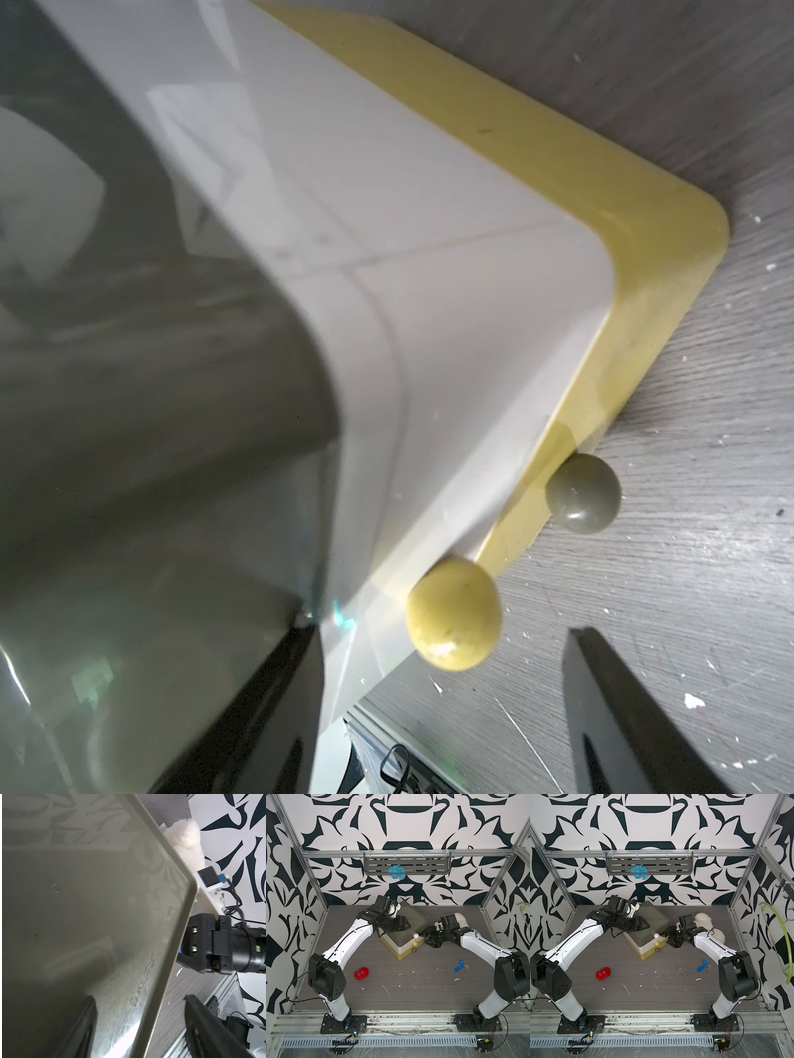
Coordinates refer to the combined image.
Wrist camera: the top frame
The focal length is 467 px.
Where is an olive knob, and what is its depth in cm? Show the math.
Location: (583, 495)
Endpoints: (567, 528), (602, 459)
Size in the image = √((602 − 567)² + (528 − 459)²) = 77 px
Physical size ≈ 2.8 cm
Depth = focal length × physical size / size in the image = 467 × 2.8 / 77 = 17.0 cm
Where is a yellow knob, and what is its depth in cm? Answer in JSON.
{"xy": [455, 617], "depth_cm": 13.4}
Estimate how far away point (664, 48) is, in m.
0.146
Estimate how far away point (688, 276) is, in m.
0.136
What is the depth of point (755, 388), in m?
0.158
